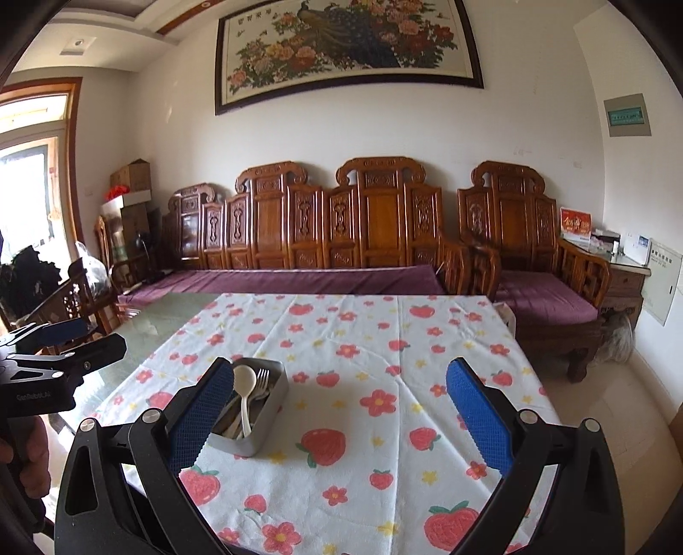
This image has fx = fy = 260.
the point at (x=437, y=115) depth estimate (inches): 49
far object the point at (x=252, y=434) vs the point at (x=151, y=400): point at (x=151, y=400)
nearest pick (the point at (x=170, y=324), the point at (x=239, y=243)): point at (x=170, y=324)
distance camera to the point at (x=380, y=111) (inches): 51
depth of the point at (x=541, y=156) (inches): 46
